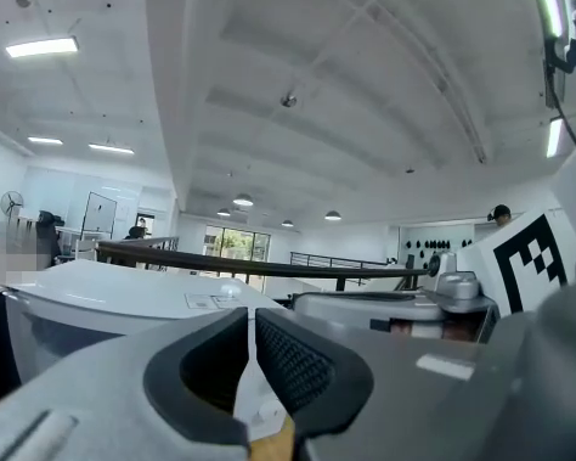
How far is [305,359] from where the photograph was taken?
72mm

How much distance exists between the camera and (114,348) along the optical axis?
4.6cm

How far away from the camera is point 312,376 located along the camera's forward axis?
0.228 feet

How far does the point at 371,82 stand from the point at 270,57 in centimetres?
148.9

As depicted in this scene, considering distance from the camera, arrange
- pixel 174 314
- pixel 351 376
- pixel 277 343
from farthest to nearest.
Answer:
pixel 174 314
pixel 277 343
pixel 351 376

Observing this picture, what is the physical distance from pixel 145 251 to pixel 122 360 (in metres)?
0.947

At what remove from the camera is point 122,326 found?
0.491 feet

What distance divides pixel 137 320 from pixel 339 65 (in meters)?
3.065

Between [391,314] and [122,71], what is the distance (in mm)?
4019

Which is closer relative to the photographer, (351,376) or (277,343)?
(351,376)

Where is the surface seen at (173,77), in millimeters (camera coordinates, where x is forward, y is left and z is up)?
(878, 756, 1085)

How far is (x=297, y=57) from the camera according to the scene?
185.9 cm

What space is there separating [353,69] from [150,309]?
3143 mm

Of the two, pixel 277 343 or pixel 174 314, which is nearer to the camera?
pixel 277 343

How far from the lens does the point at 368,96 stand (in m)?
2.475

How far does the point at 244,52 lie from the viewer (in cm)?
174.8

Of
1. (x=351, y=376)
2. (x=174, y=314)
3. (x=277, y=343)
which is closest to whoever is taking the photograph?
(x=351, y=376)

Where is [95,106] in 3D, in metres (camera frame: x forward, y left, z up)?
(1.975, 3.773, 2.547)

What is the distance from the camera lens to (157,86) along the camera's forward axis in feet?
3.005

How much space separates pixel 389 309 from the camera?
0.119 metres

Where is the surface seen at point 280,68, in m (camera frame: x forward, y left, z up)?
(2.035, 0.016, 2.227)

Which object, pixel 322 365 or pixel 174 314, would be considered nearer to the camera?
pixel 322 365
